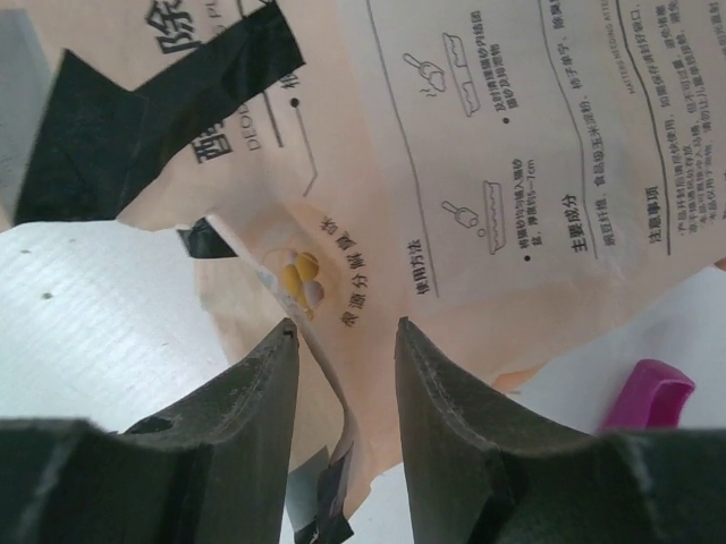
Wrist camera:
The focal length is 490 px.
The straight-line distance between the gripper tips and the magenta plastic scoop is 174 mm.
